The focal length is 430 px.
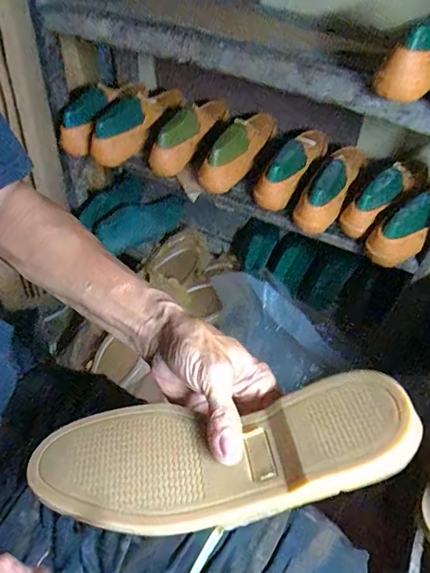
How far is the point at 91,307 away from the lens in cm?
41.2

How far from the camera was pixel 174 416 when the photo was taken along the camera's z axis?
0.35 metres

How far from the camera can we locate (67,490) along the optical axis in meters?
0.30

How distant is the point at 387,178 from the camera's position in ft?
2.65

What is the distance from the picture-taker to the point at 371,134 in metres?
1.07

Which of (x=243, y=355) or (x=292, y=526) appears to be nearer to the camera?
(x=243, y=355)

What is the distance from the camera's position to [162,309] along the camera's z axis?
1.263 ft

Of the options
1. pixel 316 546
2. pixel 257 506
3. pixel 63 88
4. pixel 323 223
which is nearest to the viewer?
pixel 257 506

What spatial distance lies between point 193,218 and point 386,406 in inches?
38.23

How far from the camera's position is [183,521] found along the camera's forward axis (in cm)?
28.7

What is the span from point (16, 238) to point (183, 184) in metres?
0.55

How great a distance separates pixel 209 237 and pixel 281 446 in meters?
0.94

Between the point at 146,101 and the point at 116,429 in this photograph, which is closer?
the point at 116,429

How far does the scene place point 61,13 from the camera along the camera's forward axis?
82.6 cm

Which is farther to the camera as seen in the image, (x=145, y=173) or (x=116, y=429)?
(x=145, y=173)

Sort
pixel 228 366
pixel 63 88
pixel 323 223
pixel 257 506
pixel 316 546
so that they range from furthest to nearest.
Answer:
pixel 63 88 → pixel 323 223 → pixel 316 546 → pixel 228 366 → pixel 257 506

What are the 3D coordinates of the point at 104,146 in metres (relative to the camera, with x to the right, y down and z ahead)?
(-0.245, -0.312, 0.959)

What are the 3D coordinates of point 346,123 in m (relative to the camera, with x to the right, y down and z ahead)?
(0.337, -0.418, 1.105)

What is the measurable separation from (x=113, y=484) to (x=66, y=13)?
0.86m

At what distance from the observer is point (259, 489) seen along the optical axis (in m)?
0.30

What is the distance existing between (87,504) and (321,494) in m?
0.16

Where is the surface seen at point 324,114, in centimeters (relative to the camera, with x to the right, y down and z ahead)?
(28.3, -44.4, 111.5)

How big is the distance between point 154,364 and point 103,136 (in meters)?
0.72
